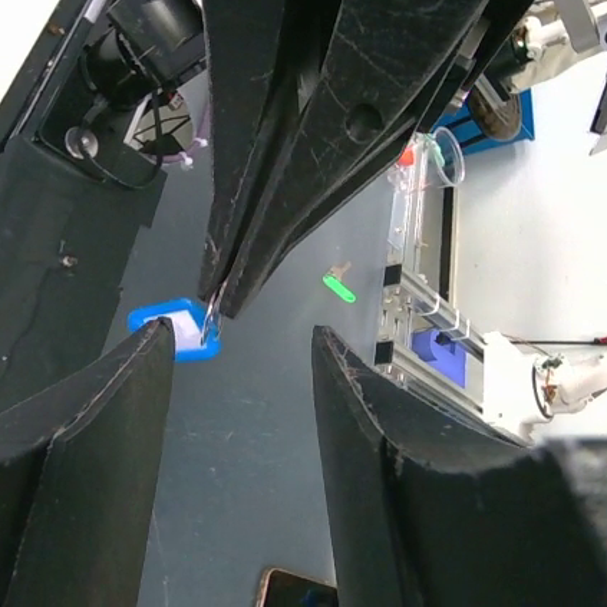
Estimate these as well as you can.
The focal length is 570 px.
What is the projected distance from the fingertips to the tag @ <185, 313> along the approach direction, in centimetres?
Answer: 2.2 centimeters
Need the left-right offset of the tag @ <185, 313> wrt the fingertips. (in centimetres)
Answer: 1.9 centimeters left
